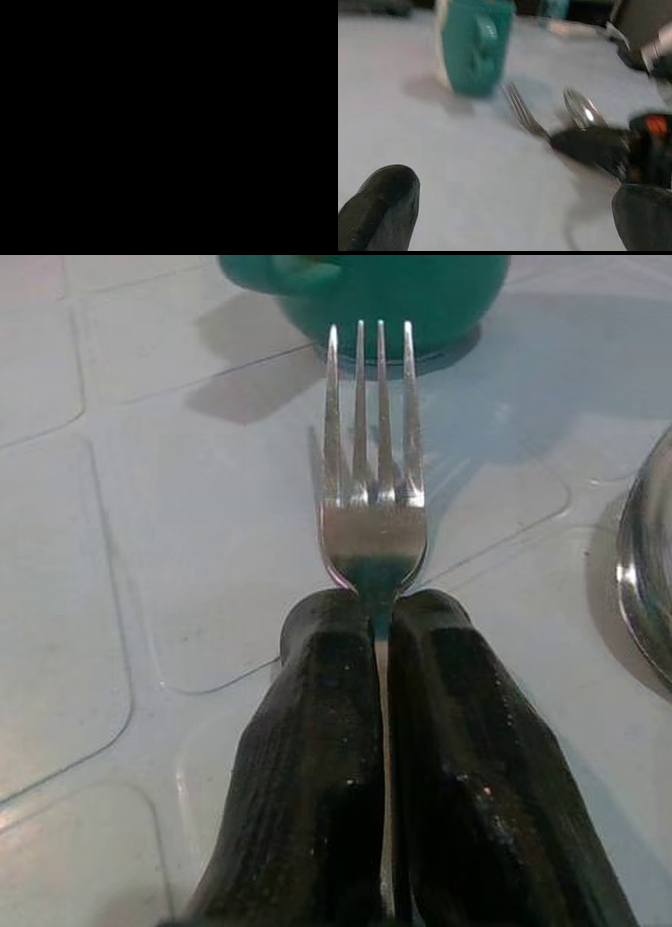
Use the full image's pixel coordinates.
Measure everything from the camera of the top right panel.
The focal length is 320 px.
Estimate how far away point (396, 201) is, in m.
0.077
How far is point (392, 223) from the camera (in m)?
0.074
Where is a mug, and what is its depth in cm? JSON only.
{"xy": [475, 40], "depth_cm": 30.8}
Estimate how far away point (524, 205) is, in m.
0.225
